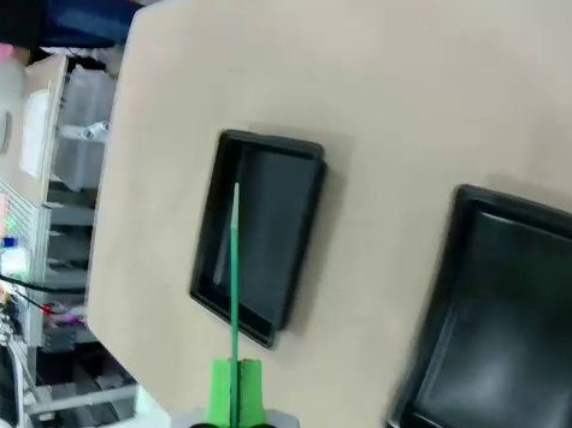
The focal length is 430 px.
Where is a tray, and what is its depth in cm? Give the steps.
Position in the image: (278, 170)
Endpoints: (239, 313), (275, 137)
Size in the image = √((275 − 239)² + (313 − 137)²) = 180 px
Actual size ≈ 18.4 cm
Depth = focal length × actual size / size in the image = 430 × 18.4 / 180 = 44.0 cm
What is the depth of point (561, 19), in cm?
20.1
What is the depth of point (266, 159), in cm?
43.0
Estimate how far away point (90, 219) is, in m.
1.764
